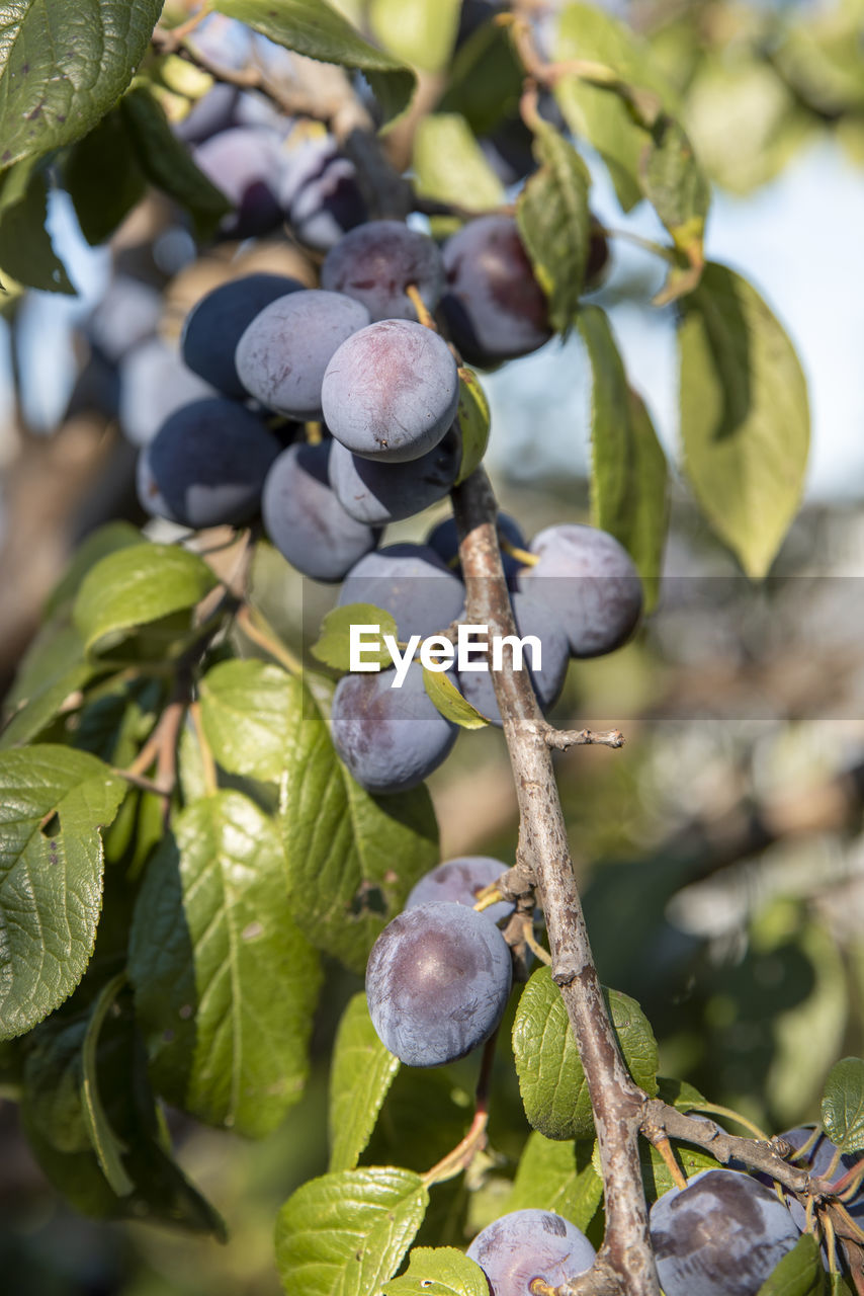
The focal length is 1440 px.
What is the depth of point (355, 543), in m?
0.366
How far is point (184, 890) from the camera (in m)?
0.373
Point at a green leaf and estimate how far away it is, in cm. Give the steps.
Position in the image: (223, 968)
Edge pixels: (210, 797), (239, 1132)
Span in pixels = √((239 − 210)² + (1132 − 797)²) = 336 px
Actual span ≈ 8.8 cm
Depth = focal length × actual span ÷ span in pixels = 1440 × 8.8 ÷ 336 = 37.7 cm
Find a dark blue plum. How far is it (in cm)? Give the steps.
Position in the image: (437, 982)
Edge pixels: (412, 1065), (461, 905)
Span in pixels = √((461 − 412)² + (1065 − 905)²) = 167 px
Actual span ≈ 3.5 cm
Depth = focal length × actual span ÷ span in pixels = 1440 × 3.5 ÷ 167 = 30.2 cm
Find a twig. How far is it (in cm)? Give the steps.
Position in the image: (581, 737)
Edge pixels: (543, 736), (623, 739)
Span in pixels = √((623 − 543)² + (739 − 736)²) = 80 px
Actual span ≈ 1.7 cm
Depth = focal length × actual span ÷ span in pixels = 1440 × 1.7 ÷ 80 = 30.6 cm
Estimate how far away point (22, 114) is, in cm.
29.9
